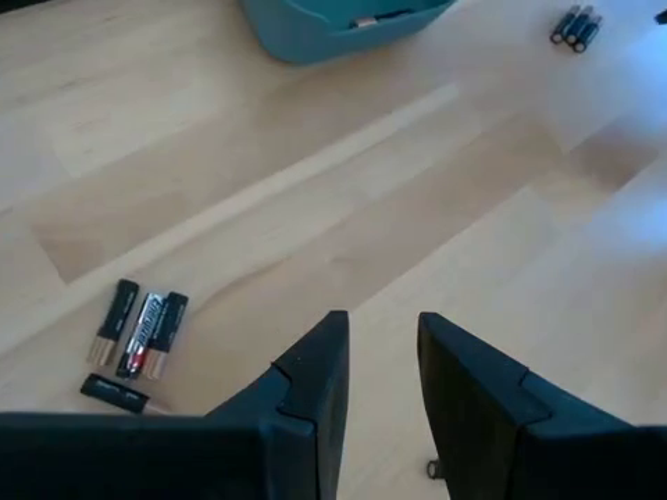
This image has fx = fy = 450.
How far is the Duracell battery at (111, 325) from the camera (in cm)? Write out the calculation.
Physical span ≈ 4.2 cm
Edge pixels: (96, 364), (130, 281)
Apparent span = √((130 − 96)² + (364 − 281)²) = 90 px
Distance from the camera = focal length × physical span / apparent span = 450 × 4.2 / 90 = 21.0 cm
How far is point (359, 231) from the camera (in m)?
0.278
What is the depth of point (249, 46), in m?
0.281
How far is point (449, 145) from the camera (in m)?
0.314
